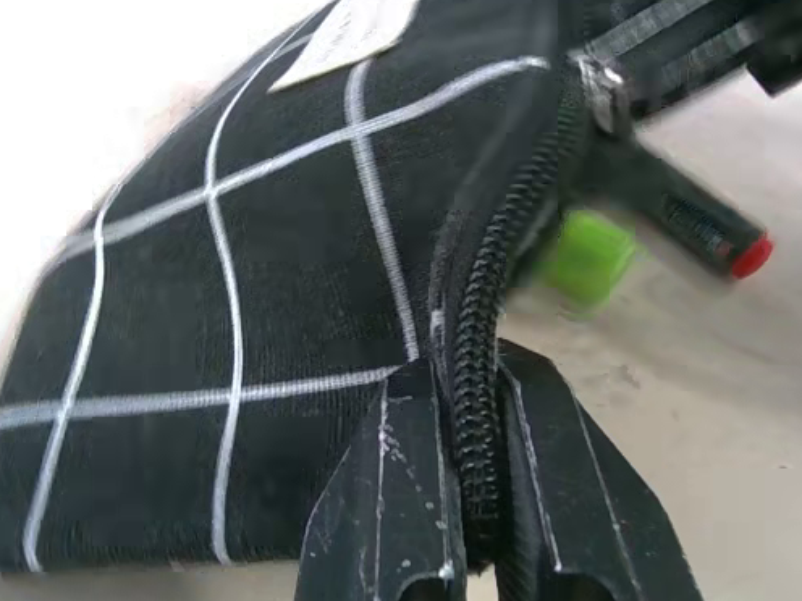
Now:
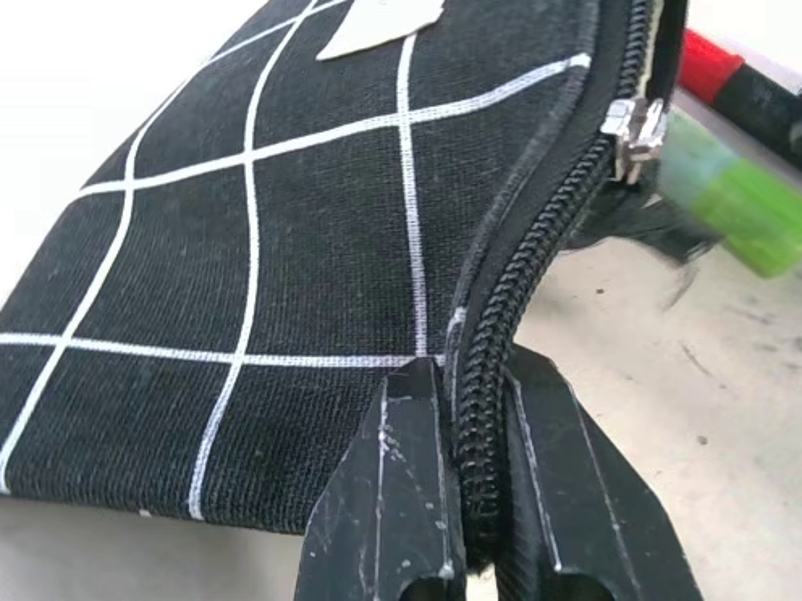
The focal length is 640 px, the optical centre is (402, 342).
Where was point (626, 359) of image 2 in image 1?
hidden
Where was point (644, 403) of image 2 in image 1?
hidden
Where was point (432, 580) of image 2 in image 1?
on the gripper
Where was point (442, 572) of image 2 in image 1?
on the gripper
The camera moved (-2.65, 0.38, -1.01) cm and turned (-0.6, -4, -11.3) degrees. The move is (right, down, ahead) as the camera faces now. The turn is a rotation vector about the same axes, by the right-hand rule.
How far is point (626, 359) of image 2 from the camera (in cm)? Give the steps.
Match in image 1: hidden, so can't triangulate
Estimated depth ≈ 17.6 cm
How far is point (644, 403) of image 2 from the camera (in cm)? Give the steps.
Match in image 1: hidden, so can't triangulate
Estimated depth ≈ 16.8 cm
